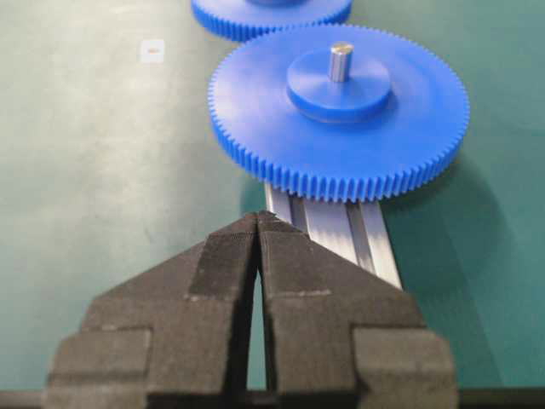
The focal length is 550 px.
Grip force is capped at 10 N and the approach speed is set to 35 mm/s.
[request] i need the depth for the grey pin near 341,60
(in centimeters)
[reply] Close to 30.7 cm.
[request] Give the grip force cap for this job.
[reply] 10 N
[request] How far away does the surface at 370,67 sit from the point where this was shot in centimeters?
[reply] Roughly 32.7 cm.
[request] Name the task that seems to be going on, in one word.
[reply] Assembly
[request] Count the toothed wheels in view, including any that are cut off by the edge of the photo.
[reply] There are two toothed wheels in view.
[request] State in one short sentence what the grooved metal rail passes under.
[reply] The grooved metal rail passes under the large blue gear.
[request] Who's farther from the camera here, the surface at 335,105 or the surface at 263,247?
[reply] The surface at 335,105.
